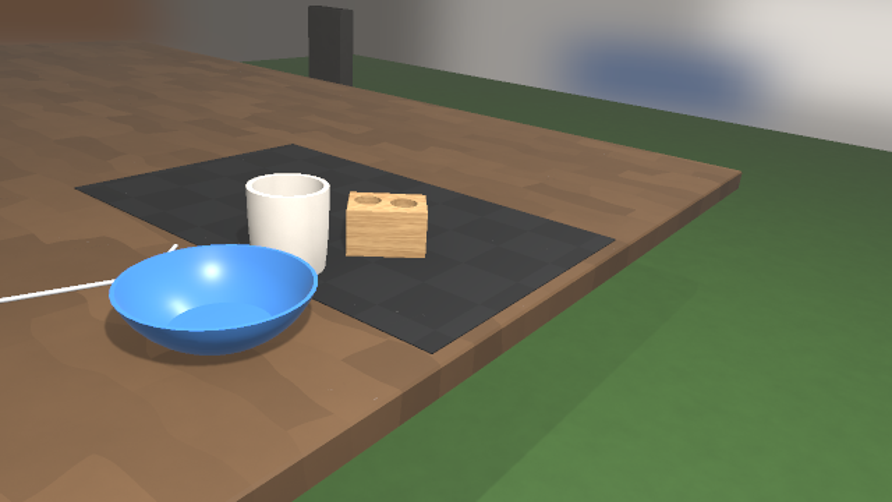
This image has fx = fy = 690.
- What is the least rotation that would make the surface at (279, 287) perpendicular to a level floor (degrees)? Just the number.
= 42
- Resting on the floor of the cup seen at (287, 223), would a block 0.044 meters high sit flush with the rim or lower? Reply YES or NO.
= YES.
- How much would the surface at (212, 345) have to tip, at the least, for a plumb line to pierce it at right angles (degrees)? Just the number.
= 53
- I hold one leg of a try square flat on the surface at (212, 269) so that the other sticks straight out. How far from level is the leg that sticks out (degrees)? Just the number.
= 36
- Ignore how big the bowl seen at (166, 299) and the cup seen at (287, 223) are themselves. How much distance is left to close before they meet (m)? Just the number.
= 0.018
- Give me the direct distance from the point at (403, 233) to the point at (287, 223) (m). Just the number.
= 0.115
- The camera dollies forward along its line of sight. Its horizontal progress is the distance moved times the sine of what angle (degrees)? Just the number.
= 67
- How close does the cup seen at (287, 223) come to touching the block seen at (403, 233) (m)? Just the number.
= 0.020
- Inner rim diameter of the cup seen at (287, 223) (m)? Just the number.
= 0.059
